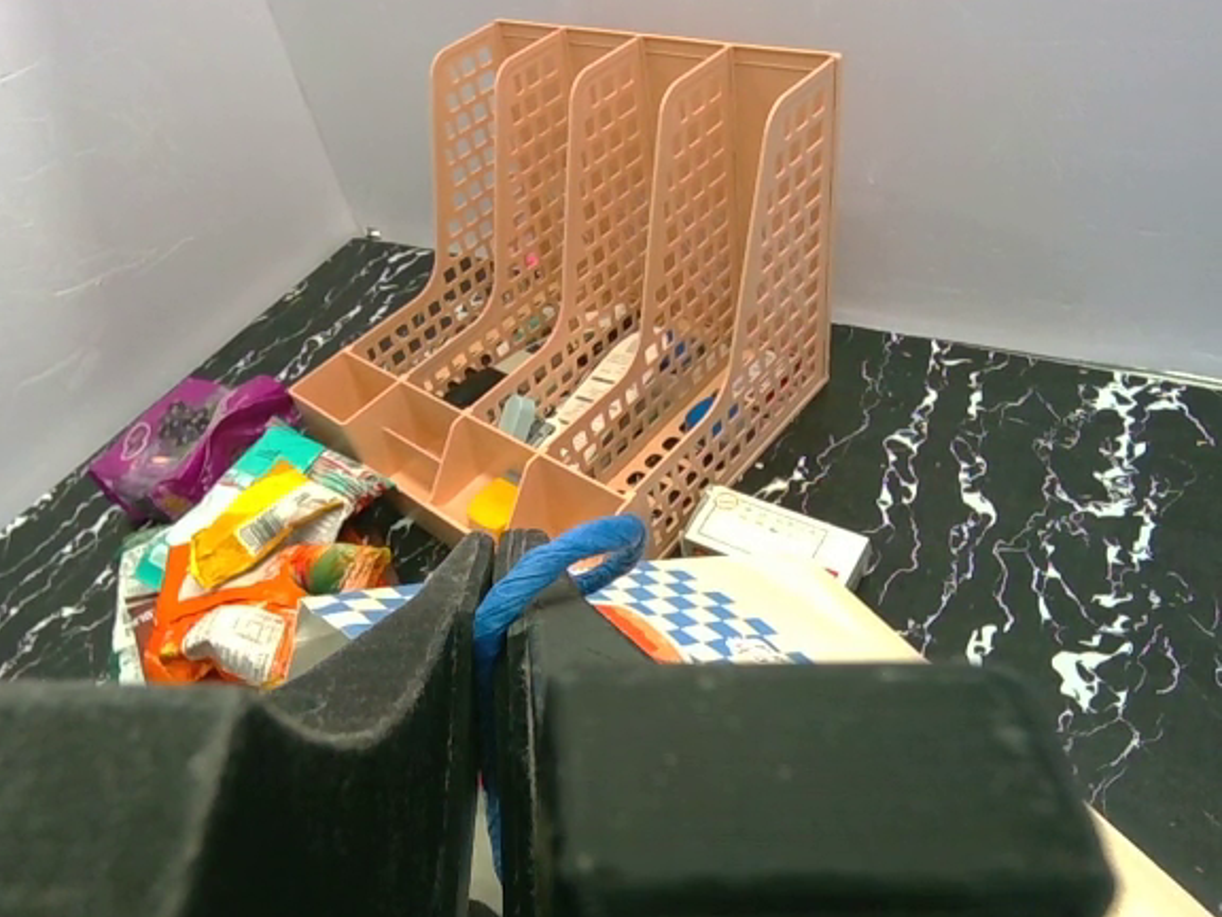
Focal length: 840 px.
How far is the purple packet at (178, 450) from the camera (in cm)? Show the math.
Actual span ≈ 16.9 cm
Edge pixels: (115, 502), (269, 378)
Apparent span = √((269 − 115)² + (502 − 378)²) = 198 px
Depth = focal length × actual span / apparent span = 840 × 16.9 / 198 = 71.7 cm
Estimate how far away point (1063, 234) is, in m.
0.635
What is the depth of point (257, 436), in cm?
70.7
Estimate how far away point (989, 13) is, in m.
0.571
